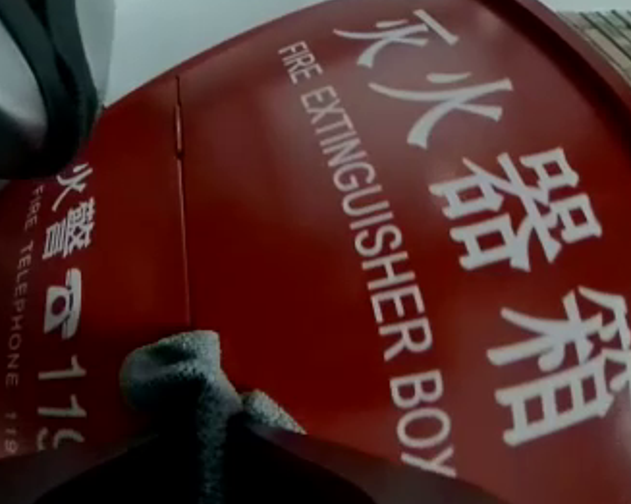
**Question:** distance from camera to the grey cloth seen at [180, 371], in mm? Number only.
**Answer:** 91

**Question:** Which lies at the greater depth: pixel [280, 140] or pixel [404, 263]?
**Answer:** pixel [280, 140]

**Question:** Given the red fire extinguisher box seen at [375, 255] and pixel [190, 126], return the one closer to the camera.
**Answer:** red fire extinguisher box seen at [375, 255]

